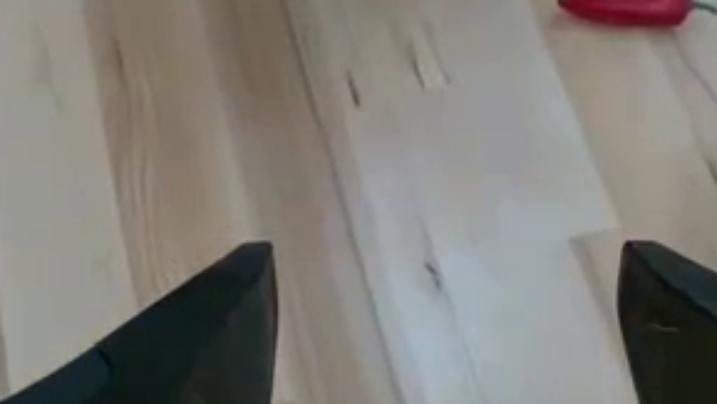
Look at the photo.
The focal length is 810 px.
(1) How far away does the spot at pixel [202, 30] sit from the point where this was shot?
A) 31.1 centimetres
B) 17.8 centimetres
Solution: A
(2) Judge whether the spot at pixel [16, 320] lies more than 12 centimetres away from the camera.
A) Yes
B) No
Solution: A
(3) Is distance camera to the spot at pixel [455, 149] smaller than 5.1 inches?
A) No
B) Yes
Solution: A
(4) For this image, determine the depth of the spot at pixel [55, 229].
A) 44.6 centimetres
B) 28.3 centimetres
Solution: B
